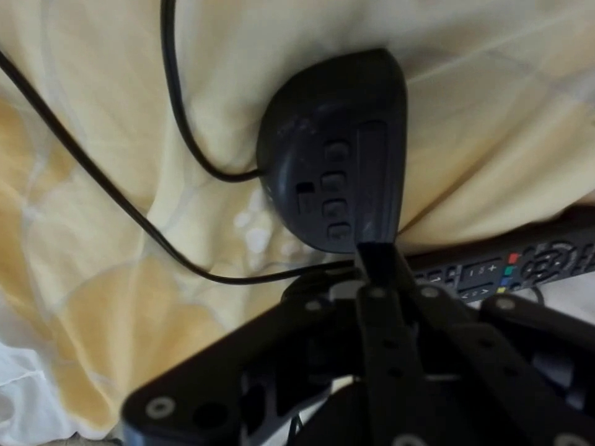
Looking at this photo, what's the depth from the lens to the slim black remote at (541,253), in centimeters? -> Measured from the camera, the slim black remote at (541,253) is 27.0 cm away.
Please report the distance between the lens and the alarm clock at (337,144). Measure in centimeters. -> The estimated depth of the alarm clock at (337,144) from the camera is 19.6 cm.
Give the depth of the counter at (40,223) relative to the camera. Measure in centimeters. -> The image puts the counter at (40,223) at a depth of 24.4 cm.
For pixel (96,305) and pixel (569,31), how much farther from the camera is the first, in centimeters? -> How much farther pixel (96,305) is than pixel (569,31) from the camera: 7.5 cm.
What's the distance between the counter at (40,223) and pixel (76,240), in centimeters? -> The estimated distance from pixel (76,240) to the counter at (40,223) is 2.0 cm.
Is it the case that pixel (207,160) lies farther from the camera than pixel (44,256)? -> No
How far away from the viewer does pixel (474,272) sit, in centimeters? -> The distance between the lens and pixel (474,272) is 26.7 cm.
